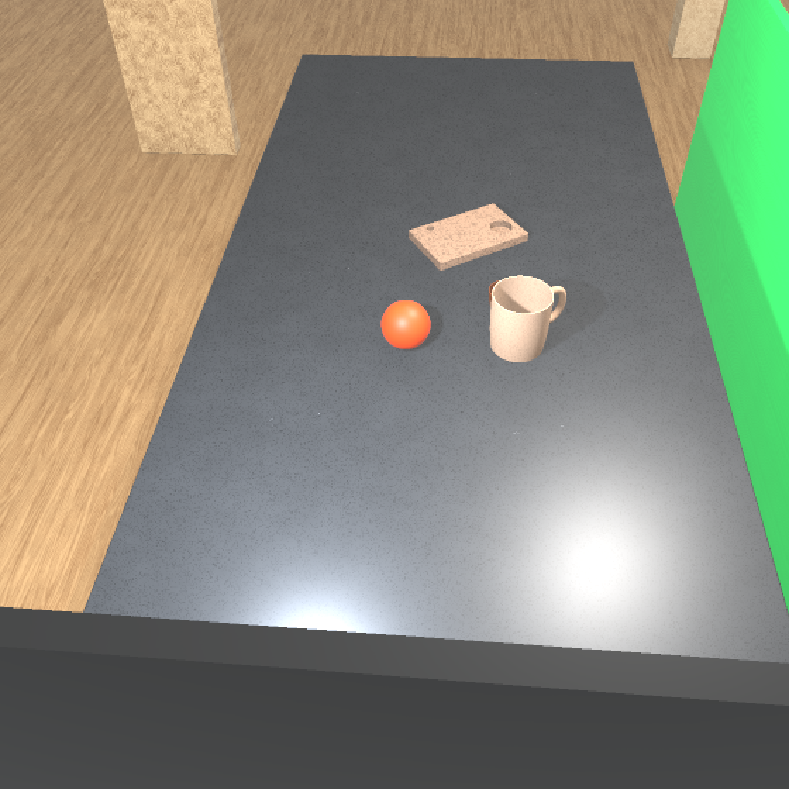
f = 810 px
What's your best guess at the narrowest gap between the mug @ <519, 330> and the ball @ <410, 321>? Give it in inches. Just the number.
3

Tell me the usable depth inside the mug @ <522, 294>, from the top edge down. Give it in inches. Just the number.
3

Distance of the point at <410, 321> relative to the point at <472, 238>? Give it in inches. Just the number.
11

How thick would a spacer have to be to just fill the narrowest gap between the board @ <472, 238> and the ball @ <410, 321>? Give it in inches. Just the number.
6

